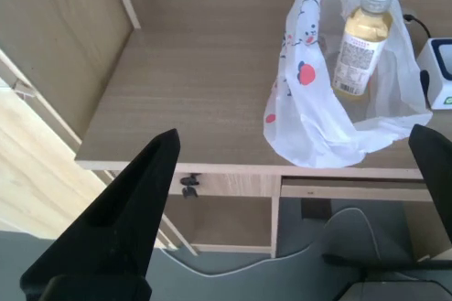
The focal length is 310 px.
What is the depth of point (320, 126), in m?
0.387
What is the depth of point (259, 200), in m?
1.071
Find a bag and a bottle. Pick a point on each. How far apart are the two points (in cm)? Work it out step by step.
Bag: pixel (313, 134), depth ≈ 39.5 cm
Bottle: pixel (370, 20), depth ≈ 41.7 cm
Difference across the image ≈ 17.9 cm
Depth difference = 41.7 - 39.5 = 2.2 cm
Straight-line distance = sqrt(difference across the image^2 + depth difference^2) = sqrt(17.9^2 + 2.2^2) = 18.0 cm
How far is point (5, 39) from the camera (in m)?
0.375
